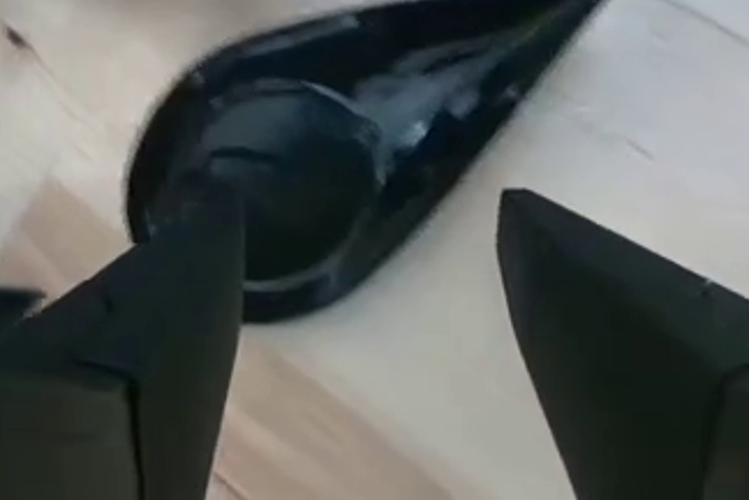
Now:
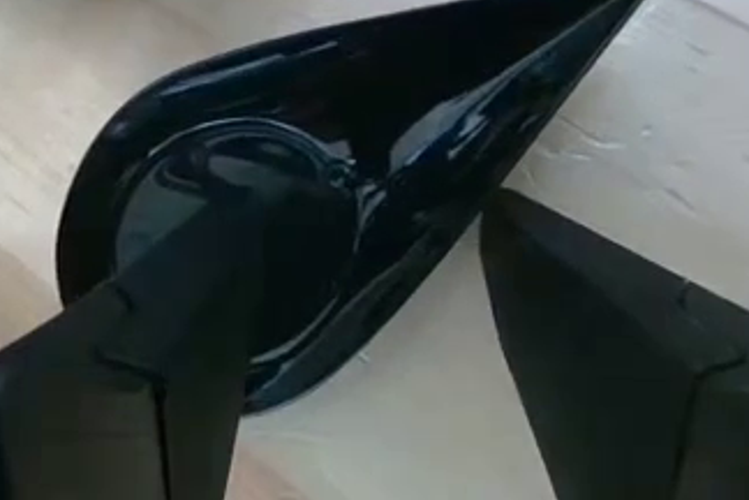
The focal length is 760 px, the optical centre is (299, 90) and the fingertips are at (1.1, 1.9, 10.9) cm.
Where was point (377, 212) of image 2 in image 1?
[393, 163]
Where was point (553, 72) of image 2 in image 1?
[543, 50]
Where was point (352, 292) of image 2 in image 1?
[369, 228]
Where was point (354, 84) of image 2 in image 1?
[381, 54]
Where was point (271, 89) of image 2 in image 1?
[313, 56]
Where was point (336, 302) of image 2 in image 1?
[354, 235]
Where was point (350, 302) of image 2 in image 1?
[366, 236]
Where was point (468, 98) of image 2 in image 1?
[474, 69]
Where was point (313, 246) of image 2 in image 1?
[338, 188]
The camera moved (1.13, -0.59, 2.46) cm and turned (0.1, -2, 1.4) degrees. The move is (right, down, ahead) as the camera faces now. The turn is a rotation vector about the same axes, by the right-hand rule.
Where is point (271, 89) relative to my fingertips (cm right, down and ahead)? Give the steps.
Match in image 1: (313, 56)
Lens distortion: small
With the camera's turn undone = (313, 56) rotated by (-0.1, 2, -1.4) degrees = (339, 57)
Shift in x = 339 − 271 = 68 px
Pixels from centre = 339 − 299 = 40 px
Depth = (focal length × move right − pixels from centre × move ahead) / shift = (760 × 1.13 − 40 × 2.46) / 68 = (858.8 − 98.4) / 68 = 760.4 / 68 = 11.2 cm
Right of the camera = (x − centre x) × depth / focal length = (271 − 299) × 11.2 / 760 = -0.4 cm
Down from the camera = (y − centre y) × depth / focal length = (89 − 90) × 11.2 / 760 = 0.0 cm
From the fingertips = (right, down, depth) − fingertips = (-0.4, 0.0, 11.2) − (1.1, 1.9, 10.9) = (-1.5, -1.9, 0.3) cm
Would the fingertips close on that exact spot? maybe
